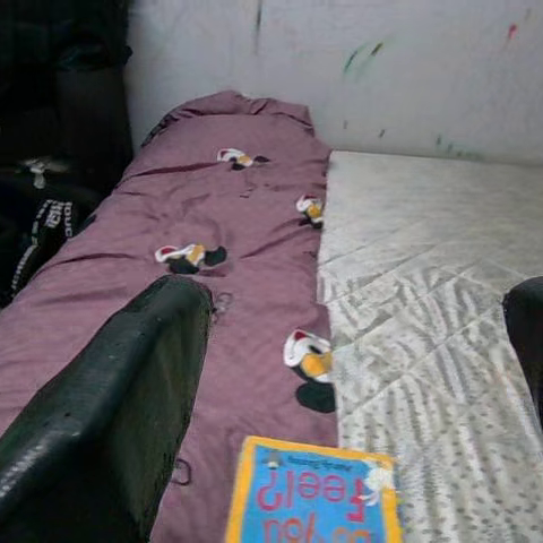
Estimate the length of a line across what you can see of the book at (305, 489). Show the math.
True span ≈ 15.8 cm
Edge pixels: (234, 489), (393, 489)
Span in pixels = 393 − 234 = 159 px
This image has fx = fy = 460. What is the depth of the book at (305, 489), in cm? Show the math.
Distance = focal length × true span / span in pixels = 460 × 15.8 / 159 = 45.7 cm
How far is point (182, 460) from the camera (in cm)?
42.0
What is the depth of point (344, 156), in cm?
141.7
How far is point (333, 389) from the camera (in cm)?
58.5
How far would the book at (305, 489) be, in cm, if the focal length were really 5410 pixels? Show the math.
Distance = focal length × true span / span in pixels = 5410 × 15.8 / 159 = 537.6 cm
